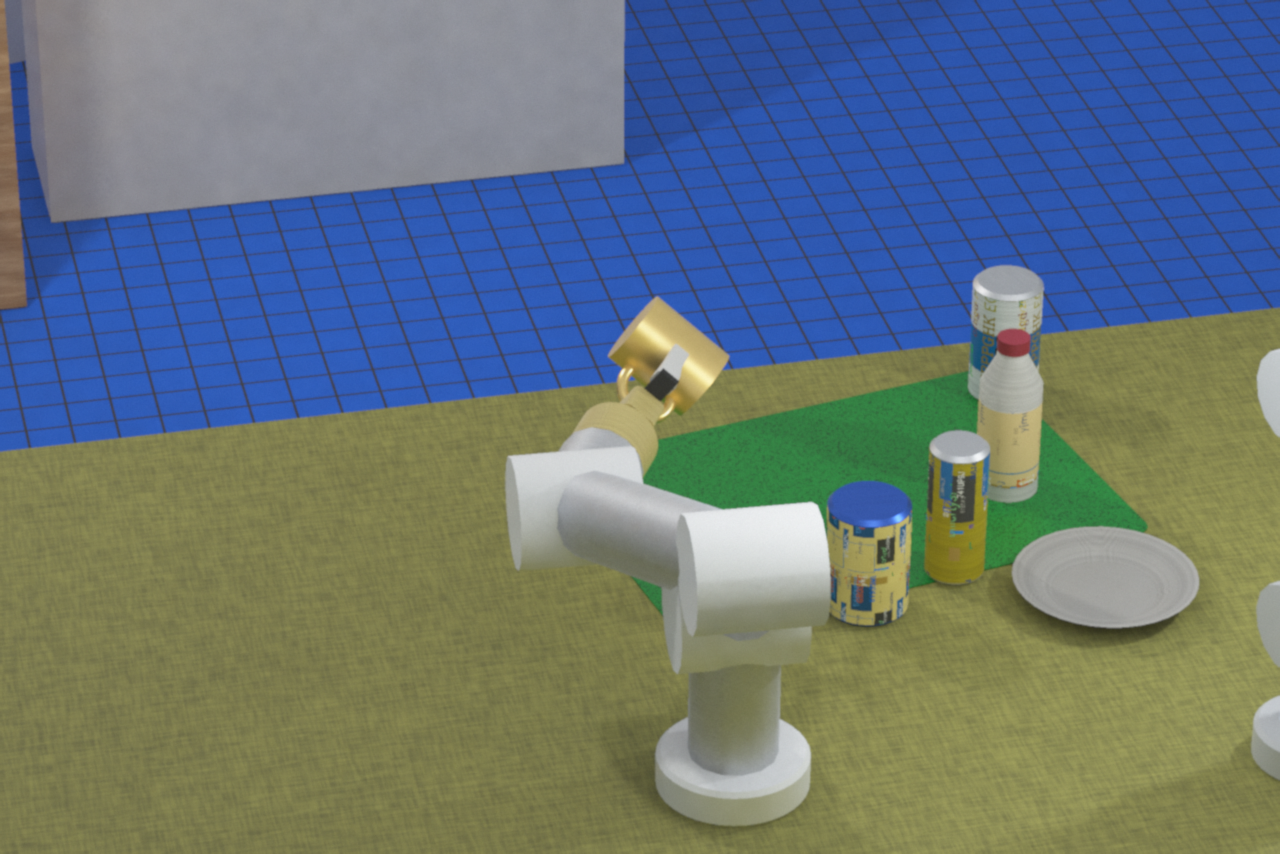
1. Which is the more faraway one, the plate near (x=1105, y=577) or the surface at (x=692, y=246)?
the surface at (x=692, y=246)
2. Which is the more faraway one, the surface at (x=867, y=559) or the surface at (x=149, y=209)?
the surface at (x=149, y=209)
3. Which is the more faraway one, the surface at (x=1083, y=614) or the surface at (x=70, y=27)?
the surface at (x=70, y=27)
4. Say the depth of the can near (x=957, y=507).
13.1 ft
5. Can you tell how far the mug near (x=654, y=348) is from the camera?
13.2 ft
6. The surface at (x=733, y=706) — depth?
12.1 ft
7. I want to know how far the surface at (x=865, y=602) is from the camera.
13.0 ft
